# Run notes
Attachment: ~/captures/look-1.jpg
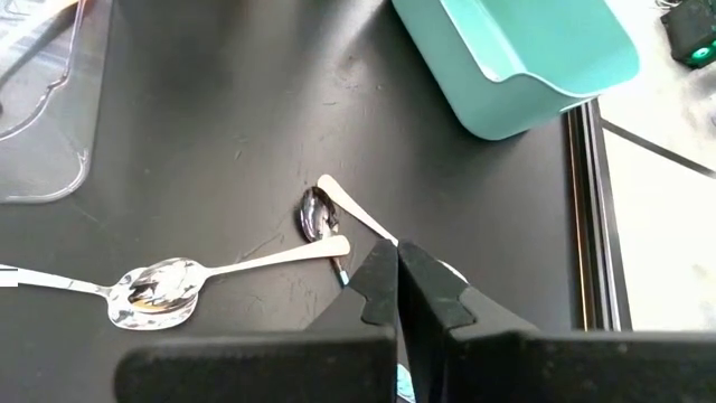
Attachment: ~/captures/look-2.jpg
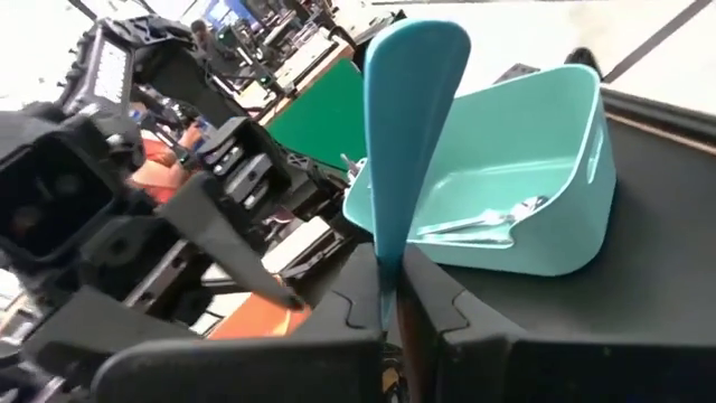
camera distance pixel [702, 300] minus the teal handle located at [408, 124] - 19.6cm
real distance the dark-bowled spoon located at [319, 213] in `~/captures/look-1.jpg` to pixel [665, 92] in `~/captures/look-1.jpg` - 324.2cm
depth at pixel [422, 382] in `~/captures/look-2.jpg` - 8.0cm
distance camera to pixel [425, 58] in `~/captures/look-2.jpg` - 6.3cm
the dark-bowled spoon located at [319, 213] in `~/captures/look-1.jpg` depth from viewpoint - 31.8cm
